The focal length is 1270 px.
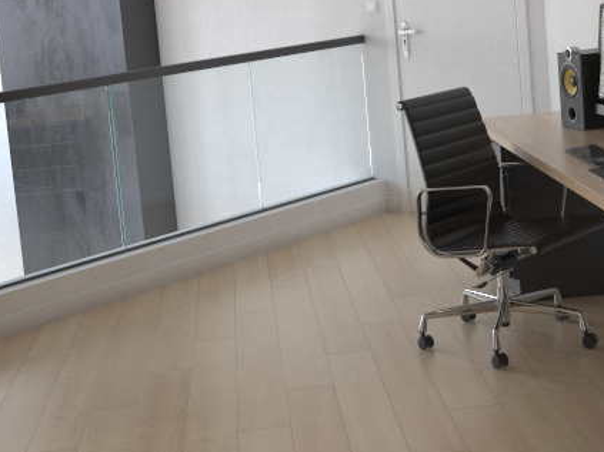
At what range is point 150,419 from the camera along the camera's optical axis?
4566 mm

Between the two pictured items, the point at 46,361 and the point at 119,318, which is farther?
the point at 119,318

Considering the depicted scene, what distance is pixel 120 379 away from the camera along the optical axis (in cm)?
504

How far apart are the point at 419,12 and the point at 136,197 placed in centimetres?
210

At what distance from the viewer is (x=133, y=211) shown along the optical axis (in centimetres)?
643

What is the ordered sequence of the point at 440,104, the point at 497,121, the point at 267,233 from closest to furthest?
the point at 440,104, the point at 497,121, the point at 267,233

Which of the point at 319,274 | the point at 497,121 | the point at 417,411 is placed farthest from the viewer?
the point at 319,274

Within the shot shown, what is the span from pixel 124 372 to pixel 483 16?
3.15 meters

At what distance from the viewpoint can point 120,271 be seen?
628 centimetres

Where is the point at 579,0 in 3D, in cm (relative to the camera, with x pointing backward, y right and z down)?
(-613, 135, -110)

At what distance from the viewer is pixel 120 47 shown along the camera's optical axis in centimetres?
871

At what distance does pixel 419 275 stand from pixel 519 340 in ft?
3.89

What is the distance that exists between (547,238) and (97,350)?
2002 mm

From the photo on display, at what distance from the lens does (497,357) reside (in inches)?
187

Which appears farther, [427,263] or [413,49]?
[413,49]

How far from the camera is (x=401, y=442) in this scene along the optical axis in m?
4.15

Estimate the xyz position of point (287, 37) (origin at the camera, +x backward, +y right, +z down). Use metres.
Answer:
(-8.10, -0.09, -1.21)

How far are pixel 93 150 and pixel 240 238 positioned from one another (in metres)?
1.07

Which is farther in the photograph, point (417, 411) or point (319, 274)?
point (319, 274)

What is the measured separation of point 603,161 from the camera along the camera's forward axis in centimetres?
454

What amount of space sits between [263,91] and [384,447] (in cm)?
332

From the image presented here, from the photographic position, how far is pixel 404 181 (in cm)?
770

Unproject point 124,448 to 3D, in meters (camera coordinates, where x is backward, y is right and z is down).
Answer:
(-4.32, -0.59, 0.74)
